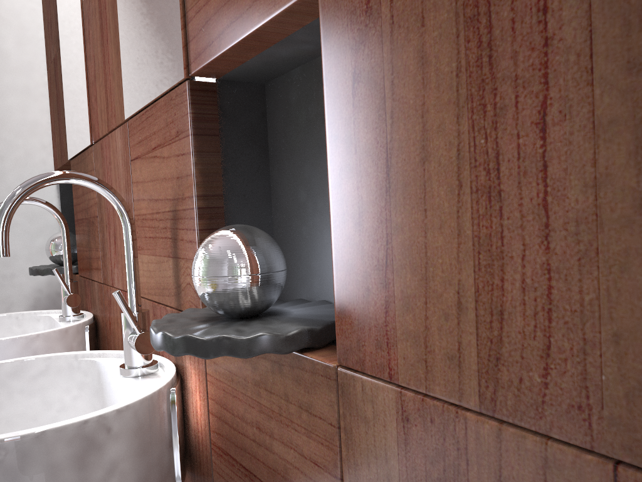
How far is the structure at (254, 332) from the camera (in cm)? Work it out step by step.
Edges: (150, 338), (334, 324)
Physical size ≈ 20.5 cm
Size in the image = √((334 - 150)² + (338 - 324)²) = 185 px
Focal length ≈ 560 px
Distance = focal length × physical size / size in the image = 560 × 20.5 / 185 = 62.1 cm
